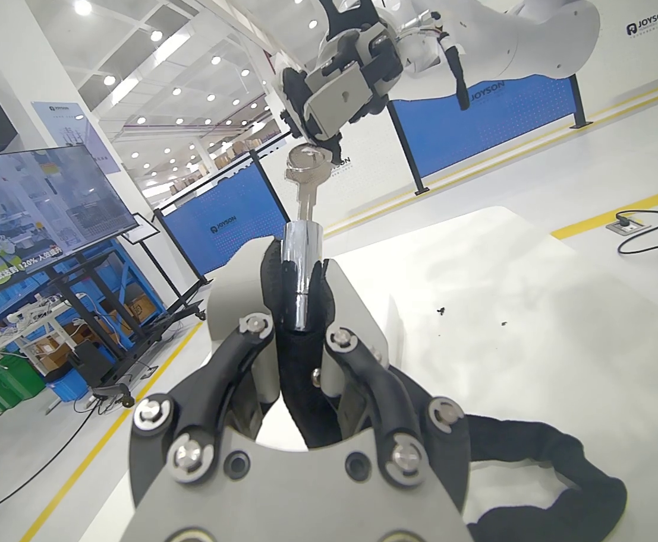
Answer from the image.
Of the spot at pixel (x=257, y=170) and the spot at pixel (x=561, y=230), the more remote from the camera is the spot at pixel (x=257, y=170).
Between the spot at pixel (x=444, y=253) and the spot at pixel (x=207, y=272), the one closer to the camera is the spot at pixel (x=444, y=253).
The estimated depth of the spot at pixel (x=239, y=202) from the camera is 3.28 m.
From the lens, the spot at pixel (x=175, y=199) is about 3.49 m away.
